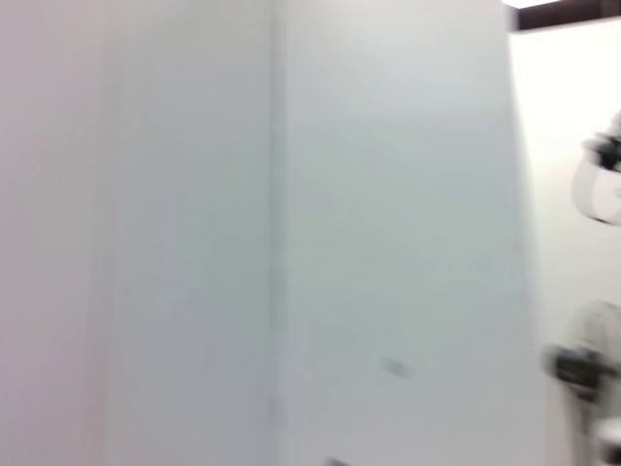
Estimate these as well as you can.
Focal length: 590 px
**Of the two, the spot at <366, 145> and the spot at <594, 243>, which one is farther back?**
the spot at <594, 243>

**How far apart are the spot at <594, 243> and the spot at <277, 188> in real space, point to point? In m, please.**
1.597m

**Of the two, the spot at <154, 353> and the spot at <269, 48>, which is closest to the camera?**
the spot at <154, 353>

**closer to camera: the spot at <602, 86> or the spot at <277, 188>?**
the spot at <277, 188>

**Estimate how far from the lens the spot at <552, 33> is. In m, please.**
2.291m

